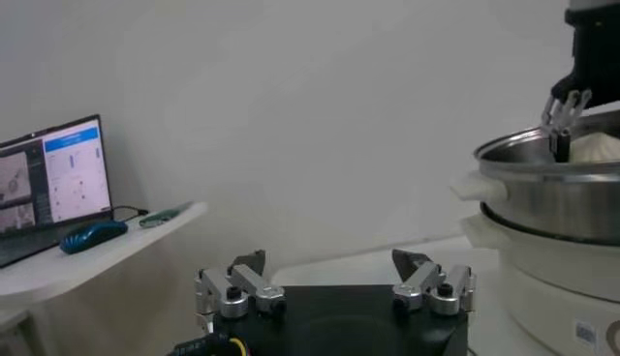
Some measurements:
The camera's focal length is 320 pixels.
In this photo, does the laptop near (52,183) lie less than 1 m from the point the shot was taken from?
Yep

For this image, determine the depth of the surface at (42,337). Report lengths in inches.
Estimated at 37.8 in.

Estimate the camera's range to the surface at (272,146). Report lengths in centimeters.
That's 72.7 cm.

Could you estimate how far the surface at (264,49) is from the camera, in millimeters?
690 mm.

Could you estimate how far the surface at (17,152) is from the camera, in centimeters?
The camera is 79.4 cm from the surface at (17,152).

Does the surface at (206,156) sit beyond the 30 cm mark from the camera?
Yep

